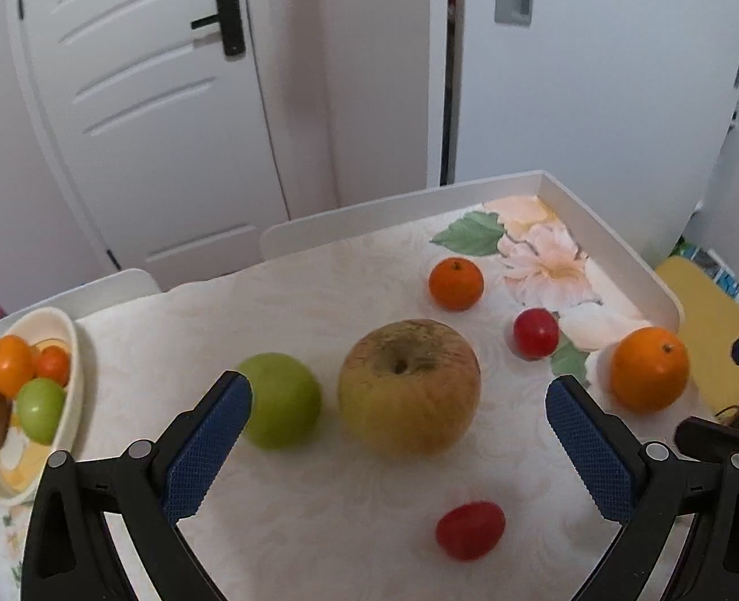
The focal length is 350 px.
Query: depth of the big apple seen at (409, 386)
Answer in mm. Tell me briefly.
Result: Depth: 144mm.
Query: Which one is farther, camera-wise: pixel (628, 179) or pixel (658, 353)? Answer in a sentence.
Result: Pixel (628, 179) is farther.
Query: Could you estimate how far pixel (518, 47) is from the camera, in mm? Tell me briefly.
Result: Roughly 259mm.
